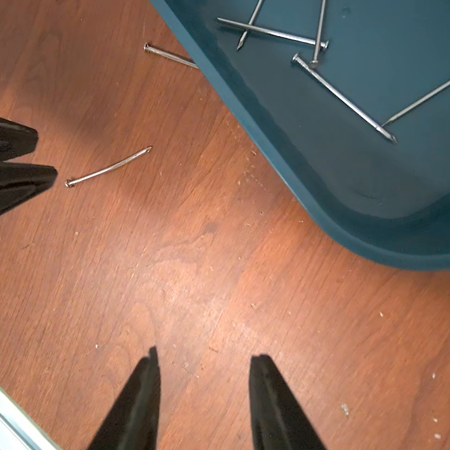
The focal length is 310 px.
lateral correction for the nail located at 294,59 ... right
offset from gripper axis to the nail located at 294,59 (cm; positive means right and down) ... 5.0, -7.4
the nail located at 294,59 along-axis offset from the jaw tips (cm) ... 14.0
